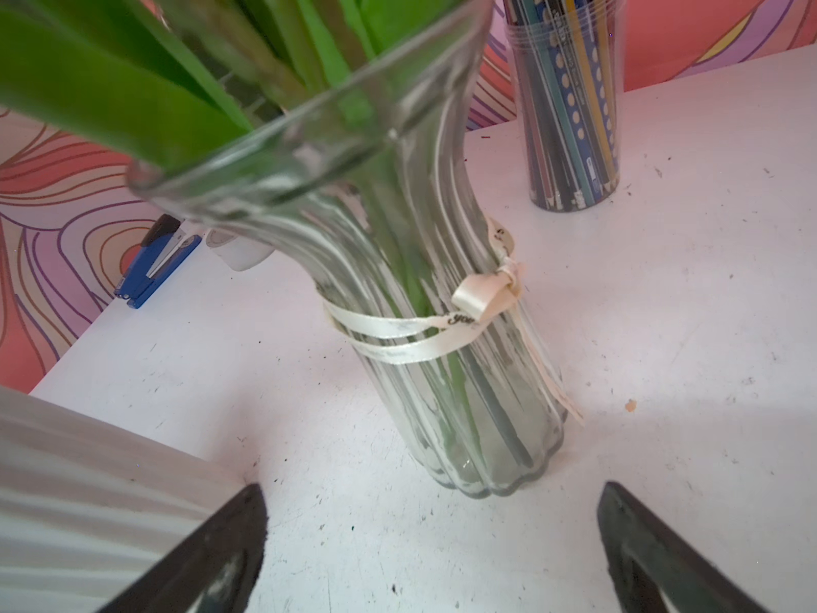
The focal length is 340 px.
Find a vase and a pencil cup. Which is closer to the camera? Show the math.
Vase: pixel (381, 231), depth ≈ 9.2 cm
Pencil cup: pixel (565, 34), depth ≈ 23.3 cm
Compare the depths: 9.2 < 23.3
Answer: vase
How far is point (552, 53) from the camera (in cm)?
24.3
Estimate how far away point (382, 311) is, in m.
0.110
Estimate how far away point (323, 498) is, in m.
0.250
